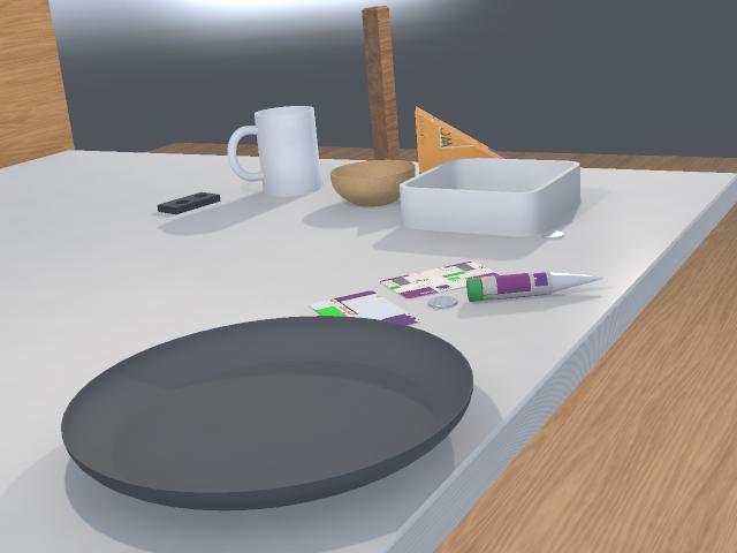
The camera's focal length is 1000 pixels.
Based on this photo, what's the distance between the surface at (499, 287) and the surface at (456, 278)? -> 6.9 cm.
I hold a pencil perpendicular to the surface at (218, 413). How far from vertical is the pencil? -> 0°.
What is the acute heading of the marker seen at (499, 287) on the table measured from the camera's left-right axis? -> 2°.
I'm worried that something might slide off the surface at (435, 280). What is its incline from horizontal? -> 0°.
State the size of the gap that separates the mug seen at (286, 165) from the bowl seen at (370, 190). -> 5.3 cm.
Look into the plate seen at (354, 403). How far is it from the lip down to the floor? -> 2.2 cm.
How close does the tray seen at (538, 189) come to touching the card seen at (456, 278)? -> 7.9 cm.
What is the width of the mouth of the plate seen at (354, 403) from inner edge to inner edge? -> 22.5 cm.
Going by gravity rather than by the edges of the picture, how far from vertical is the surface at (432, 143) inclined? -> 0°.
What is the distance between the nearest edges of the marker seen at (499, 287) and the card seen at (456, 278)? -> 2.4 cm.
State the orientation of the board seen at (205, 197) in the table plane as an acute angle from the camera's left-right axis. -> 49°.
